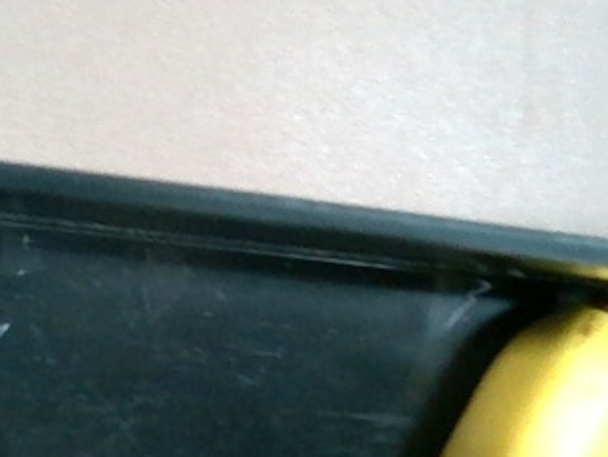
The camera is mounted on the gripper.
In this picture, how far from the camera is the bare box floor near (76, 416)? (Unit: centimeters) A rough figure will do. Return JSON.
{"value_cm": 19}
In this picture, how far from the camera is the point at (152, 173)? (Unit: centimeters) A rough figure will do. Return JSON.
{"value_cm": 19}
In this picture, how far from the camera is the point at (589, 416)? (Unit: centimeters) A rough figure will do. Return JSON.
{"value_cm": 19}
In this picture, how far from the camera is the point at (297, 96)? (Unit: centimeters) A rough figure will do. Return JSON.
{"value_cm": 20}
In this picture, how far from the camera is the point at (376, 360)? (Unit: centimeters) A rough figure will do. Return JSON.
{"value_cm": 21}
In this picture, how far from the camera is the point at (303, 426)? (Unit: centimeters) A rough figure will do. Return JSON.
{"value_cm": 21}
